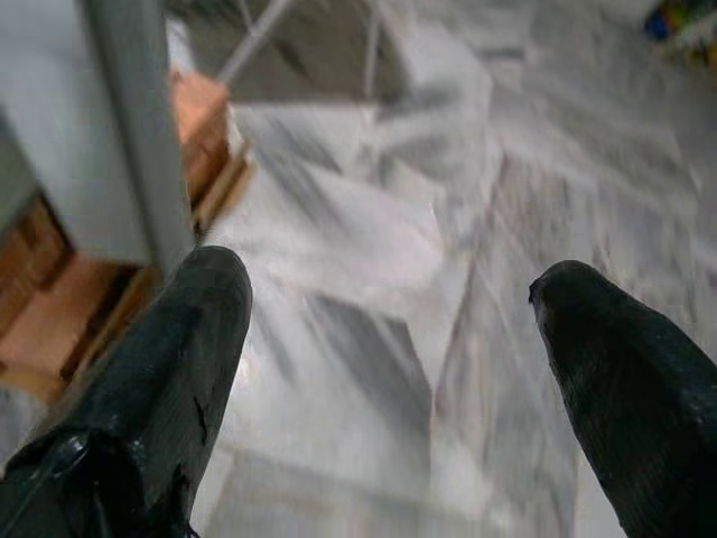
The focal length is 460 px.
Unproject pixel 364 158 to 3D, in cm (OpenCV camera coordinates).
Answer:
(1.3, -25.7, 111.5)

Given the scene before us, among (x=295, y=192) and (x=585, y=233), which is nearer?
(x=295, y=192)

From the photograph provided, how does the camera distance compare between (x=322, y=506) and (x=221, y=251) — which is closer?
(x=221, y=251)

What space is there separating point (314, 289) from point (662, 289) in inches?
35.46

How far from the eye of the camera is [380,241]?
1.00m

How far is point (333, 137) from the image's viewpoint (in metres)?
1.13

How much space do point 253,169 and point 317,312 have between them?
0.36m

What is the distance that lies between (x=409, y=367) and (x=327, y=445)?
212mm

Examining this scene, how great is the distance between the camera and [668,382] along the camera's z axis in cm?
6.2

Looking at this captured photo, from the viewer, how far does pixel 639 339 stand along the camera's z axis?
6.9 cm

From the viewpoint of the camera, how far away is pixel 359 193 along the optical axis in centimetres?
105.1

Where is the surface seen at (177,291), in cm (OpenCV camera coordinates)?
(-3.0, 0.5, 7.4)

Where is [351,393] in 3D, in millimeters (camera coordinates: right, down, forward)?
(-14, 232, 815)

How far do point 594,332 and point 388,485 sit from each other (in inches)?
30.04

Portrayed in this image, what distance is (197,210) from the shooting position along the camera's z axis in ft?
2.81

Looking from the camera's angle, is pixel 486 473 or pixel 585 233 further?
pixel 585 233

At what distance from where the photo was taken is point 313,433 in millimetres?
764

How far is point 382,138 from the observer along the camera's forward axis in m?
1.17

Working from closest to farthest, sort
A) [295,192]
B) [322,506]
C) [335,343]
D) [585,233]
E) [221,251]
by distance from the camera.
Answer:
[221,251]
[322,506]
[335,343]
[295,192]
[585,233]

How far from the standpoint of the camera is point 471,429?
838mm

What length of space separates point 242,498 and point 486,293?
2.046 ft

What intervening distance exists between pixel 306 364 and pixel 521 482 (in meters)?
0.44

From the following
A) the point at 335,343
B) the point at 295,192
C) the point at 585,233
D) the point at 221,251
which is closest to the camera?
the point at 221,251
